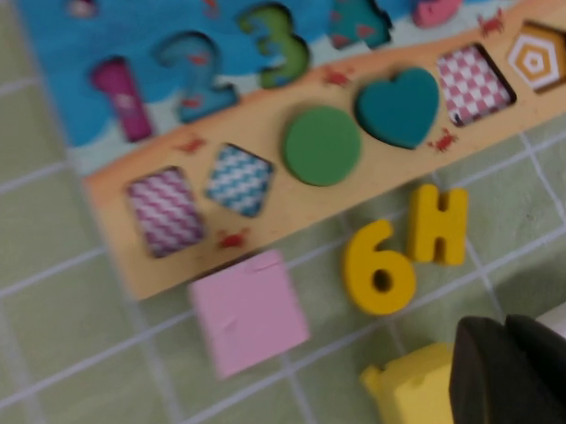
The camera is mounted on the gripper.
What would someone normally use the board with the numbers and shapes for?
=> Teaching children numbers and shapes
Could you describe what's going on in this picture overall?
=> A colorful puzzle board with number and shape pieces lies on a pale green surface crossed by light grid lines. A few loose items sit beside it, including a pink block and some yellow pieces. Dark gripper parts reach in from the lower right corner, and parts of the picture are blurry.
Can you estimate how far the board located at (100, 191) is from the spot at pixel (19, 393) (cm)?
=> 9.0 cm.
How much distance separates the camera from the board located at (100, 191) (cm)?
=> 24.8 cm.
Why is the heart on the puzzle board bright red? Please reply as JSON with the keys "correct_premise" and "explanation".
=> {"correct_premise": false, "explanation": "The heart on the board is teal green, not bright red."}
